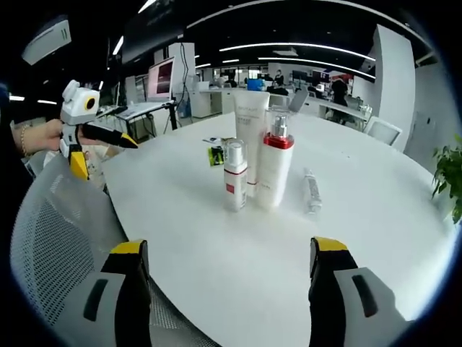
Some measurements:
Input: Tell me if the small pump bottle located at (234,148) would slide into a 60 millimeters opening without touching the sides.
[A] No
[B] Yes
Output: [B] Yes
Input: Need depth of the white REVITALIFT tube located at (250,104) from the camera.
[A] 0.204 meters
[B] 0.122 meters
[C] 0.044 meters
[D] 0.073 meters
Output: [A] 0.204 meters
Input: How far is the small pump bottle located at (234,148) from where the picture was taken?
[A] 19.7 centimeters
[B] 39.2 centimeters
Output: [A] 19.7 centimeters
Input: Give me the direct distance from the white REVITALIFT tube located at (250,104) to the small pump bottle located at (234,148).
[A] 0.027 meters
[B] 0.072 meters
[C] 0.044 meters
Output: [B] 0.072 meters
